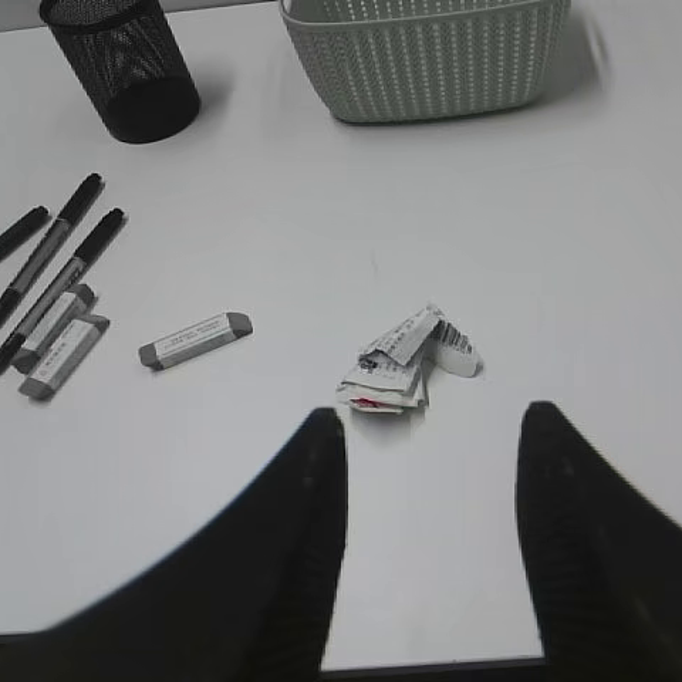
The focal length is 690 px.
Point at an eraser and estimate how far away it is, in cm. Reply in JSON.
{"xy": [198, 340], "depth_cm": 39.0}
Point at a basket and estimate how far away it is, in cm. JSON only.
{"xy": [425, 58], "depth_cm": 45.5}
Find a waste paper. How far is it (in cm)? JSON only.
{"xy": [402, 363], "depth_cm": 35.4}
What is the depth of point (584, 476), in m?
0.09
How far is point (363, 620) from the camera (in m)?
0.30
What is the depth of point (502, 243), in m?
0.42
